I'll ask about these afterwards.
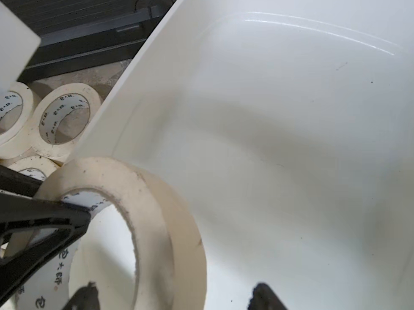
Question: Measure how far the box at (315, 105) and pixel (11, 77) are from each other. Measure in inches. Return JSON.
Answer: {"result_in": 14}

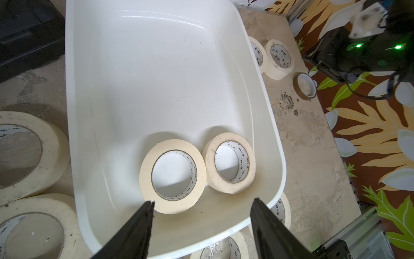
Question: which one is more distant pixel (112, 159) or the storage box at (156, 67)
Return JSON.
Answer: {"result": "storage box at (156, 67)"}

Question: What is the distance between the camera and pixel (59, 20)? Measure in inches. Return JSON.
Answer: {"result_in": 9}

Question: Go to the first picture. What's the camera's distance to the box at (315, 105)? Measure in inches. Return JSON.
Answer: {"result_in": 15}

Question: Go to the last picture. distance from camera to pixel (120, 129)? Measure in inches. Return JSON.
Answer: {"result_in": 11}

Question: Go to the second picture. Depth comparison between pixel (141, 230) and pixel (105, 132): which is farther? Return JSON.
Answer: {"result": "pixel (105, 132)"}

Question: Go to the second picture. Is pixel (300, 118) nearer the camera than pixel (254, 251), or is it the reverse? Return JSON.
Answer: {"result": "pixel (254, 251)"}

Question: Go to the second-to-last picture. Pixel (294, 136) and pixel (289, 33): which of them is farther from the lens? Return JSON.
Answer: {"result": "pixel (289, 33)"}

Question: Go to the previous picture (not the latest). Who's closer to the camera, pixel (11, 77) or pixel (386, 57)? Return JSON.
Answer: {"result": "pixel (11, 77)"}

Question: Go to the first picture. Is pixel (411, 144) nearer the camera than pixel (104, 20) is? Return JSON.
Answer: {"result": true}

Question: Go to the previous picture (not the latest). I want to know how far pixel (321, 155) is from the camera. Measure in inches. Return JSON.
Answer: {"result_in": 14}

